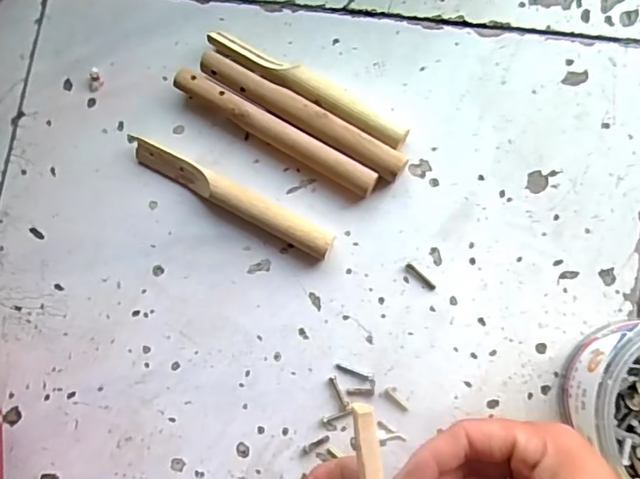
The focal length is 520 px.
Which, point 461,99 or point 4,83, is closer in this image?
point 461,99

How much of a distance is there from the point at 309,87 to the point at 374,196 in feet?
0.318

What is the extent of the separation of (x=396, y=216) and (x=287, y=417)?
0.170m

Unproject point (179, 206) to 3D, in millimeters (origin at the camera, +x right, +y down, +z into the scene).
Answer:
(-112, -26, 415)

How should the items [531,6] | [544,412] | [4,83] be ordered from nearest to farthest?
[544,412] < [531,6] < [4,83]

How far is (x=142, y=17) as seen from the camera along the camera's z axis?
439mm

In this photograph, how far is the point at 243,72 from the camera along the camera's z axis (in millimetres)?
404

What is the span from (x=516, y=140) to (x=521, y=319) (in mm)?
132

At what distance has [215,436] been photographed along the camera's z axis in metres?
0.388

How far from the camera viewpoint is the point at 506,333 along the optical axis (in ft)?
1.233

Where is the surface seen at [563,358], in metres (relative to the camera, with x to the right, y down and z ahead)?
(0.172, 0.084, 0.369)

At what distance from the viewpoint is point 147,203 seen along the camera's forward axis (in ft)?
1.373

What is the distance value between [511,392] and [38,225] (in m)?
0.389

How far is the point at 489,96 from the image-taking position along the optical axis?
0.396 meters

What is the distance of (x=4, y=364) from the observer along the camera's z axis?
1.364ft

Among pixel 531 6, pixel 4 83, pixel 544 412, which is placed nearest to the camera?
pixel 544 412

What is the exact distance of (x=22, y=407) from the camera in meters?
0.409

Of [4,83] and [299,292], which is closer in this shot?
[299,292]

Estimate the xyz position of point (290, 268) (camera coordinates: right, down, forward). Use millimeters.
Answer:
(-22, 22, 399)

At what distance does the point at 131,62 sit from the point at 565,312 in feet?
1.289

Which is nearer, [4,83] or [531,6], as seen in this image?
[531,6]

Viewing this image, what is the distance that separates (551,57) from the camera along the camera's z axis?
0.396 m

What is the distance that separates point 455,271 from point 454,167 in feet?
0.258
